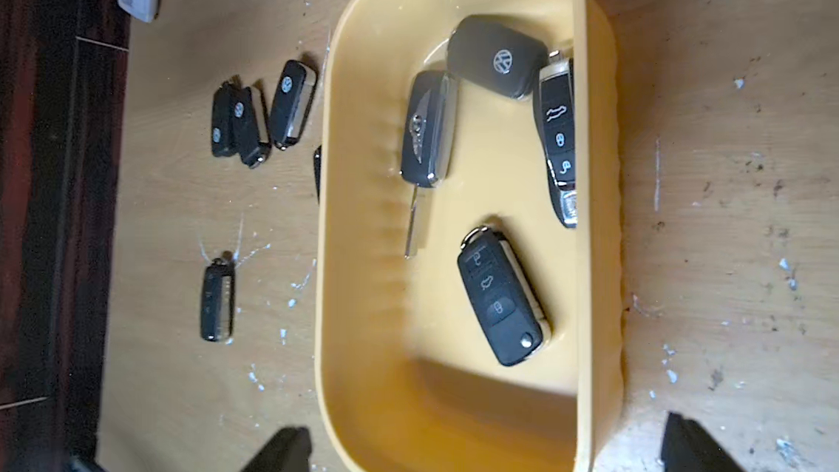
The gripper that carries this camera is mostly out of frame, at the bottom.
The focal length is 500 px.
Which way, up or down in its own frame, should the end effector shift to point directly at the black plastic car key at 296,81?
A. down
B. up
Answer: A.
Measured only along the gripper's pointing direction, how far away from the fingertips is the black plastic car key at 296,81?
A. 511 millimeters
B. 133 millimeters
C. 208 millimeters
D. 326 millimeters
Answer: D.
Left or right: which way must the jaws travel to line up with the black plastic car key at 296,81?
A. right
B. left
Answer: B.
